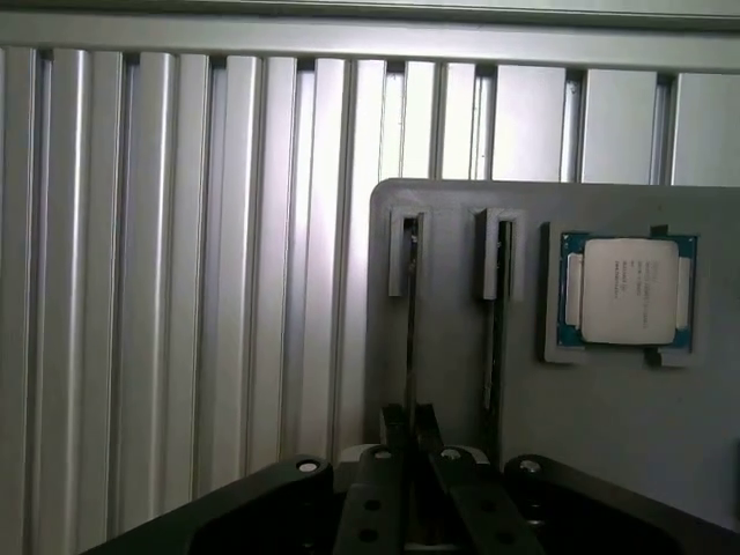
For a narrow frame that holds only half the photo, left or right, which half should go in so the square silver processor chip located at (630, 274) is excluded?
Left.
If the camera panned left, would the grey plastic holder plate located at (653, 430)'s distance from the centre of the view grow?
Yes.
